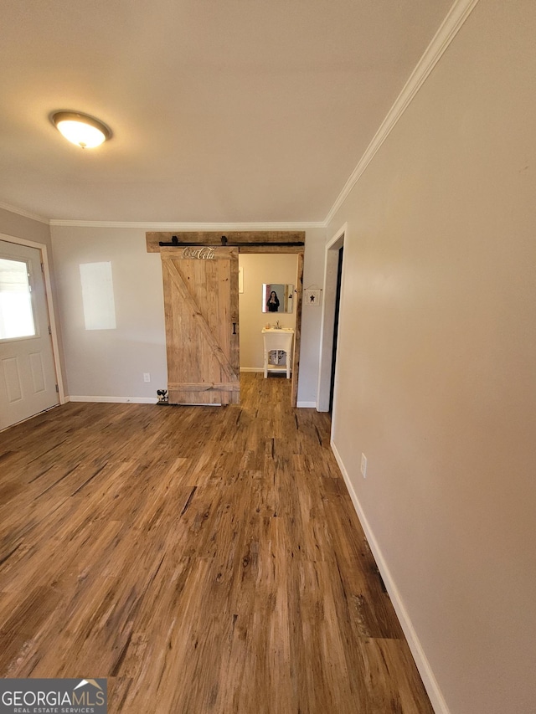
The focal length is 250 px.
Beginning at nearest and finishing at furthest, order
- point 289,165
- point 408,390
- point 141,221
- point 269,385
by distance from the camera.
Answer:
point 408,390, point 289,165, point 141,221, point 269,385

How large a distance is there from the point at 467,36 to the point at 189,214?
9.12 feet

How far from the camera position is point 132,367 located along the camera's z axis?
3.62 m

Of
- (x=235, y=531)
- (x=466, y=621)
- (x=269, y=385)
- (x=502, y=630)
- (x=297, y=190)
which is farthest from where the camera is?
(x=269, y=385)

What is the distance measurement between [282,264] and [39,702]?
5200mm

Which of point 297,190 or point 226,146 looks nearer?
point 226,146

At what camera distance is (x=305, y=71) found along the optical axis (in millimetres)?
1138

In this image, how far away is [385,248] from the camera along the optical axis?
142 centimetres

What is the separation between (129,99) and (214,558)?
98.5 inches

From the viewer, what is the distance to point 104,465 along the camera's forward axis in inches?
87.7

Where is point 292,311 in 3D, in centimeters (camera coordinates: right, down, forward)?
(51, -93, 520)

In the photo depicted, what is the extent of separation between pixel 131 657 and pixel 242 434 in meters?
1.90

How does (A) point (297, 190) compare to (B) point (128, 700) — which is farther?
(A) point (297, 190)

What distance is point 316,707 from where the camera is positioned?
89cm

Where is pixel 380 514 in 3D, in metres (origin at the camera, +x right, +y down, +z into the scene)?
(0.62, 0.86, 1.38)

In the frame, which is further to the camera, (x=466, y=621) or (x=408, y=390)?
(x=408, y=390)

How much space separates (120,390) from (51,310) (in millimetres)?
1345

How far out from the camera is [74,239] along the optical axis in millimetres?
3293

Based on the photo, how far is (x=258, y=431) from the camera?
115 inches

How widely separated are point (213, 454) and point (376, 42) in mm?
2797

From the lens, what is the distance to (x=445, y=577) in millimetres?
862

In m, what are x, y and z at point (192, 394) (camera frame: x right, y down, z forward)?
(-1.10, 0.55, 3.67)

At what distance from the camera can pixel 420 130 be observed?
1.09 m
